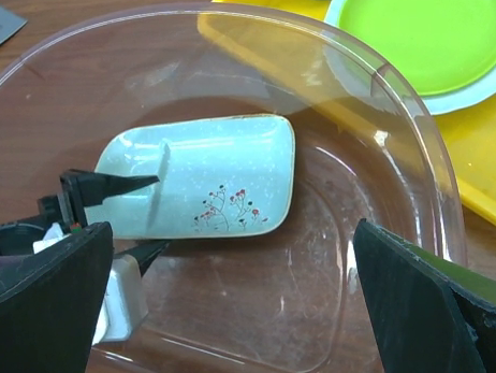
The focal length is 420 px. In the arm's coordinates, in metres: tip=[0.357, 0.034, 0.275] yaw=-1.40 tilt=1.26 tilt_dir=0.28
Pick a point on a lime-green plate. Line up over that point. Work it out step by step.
Lime-green plate: at (436, 12)
Spot straight below the gripper: (329, 298)
Gap right in the image ≈ 0.124 m
Gap up in the image ≈ 0.249 m
Image right, in the arm's axes = (cos(yaw), sin(yaw)) = (cos(-1.40), sin(-1.40)) = (0.170, -0.985)
Image up, in the arm's axes = (-sin(yaw), cos(yaw)) = (0.985, 0.170)
Move = gap right * image right + gap up * image up = 0.124 * (0.170, -0.985) + 0.249 * (0.985, 0.170) = (0.266, -0.080) m
Goal = tip + move = (0.357, 0.034) + (0.266, -0.080) = (0.623, -0.046) m
Length of the move = sqrt(0.266^2 + (-0.080)^2) = 0.278 m
Already lined up (within 0.02 m)? 0.278 >= 0.02, so no
